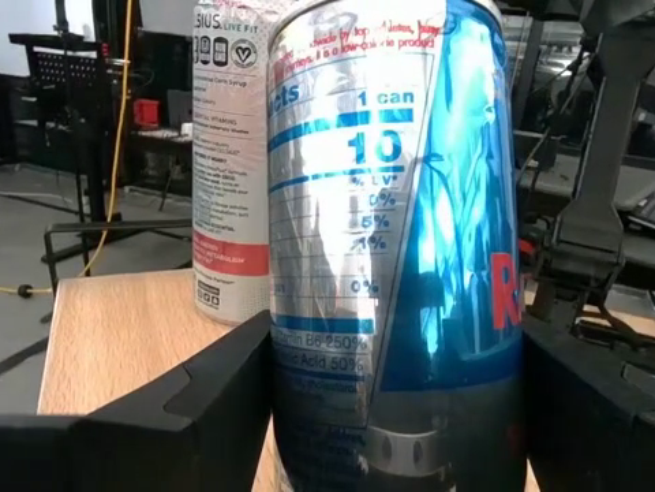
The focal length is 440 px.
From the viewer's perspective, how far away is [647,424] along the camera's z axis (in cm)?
5.5

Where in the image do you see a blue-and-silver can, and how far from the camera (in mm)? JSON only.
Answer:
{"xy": [404, 233], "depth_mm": 72}

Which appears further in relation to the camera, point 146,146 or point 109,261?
point 109,261

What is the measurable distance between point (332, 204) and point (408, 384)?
32 millimetres

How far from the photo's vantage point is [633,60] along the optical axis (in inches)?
18.05

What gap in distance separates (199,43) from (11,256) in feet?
9.278

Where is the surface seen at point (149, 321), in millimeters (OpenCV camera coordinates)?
(-90, 38, 224)

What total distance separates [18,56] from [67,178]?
97.5cm

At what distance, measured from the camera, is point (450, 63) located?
0.071 m

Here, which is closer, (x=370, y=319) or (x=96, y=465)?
(x=96, y=465)

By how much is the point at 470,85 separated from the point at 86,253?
2.776 m

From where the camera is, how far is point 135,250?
8.792ft

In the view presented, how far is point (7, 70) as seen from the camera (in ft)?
11.676

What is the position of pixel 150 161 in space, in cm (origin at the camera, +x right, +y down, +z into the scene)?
(-145.5, -69.1, 367.9)

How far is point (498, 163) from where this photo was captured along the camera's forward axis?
7.4cm

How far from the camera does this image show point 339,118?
0.247ft

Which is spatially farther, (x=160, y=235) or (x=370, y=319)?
(x=160, y=235)

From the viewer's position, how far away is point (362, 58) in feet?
0.240
